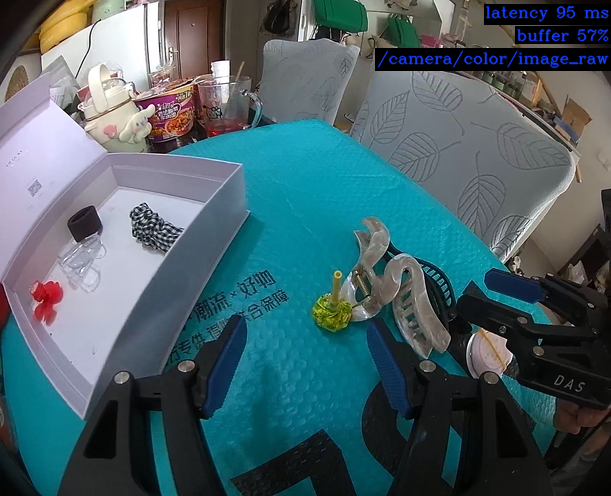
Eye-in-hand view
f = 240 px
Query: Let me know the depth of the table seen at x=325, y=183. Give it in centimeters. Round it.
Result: 26 cm
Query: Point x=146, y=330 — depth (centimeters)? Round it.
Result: 11 cm
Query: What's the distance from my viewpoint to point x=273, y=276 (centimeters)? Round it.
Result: 19 cm
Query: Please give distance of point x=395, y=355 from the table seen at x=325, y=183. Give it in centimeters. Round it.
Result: 22 cm
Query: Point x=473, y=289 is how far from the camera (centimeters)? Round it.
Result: 19 cm
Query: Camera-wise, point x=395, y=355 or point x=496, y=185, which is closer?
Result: point x=395, y=355
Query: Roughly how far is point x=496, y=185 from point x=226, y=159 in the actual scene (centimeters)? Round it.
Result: 43 cm
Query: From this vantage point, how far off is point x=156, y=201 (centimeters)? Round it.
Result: 23 cm
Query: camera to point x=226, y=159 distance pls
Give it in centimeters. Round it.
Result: 28 cm
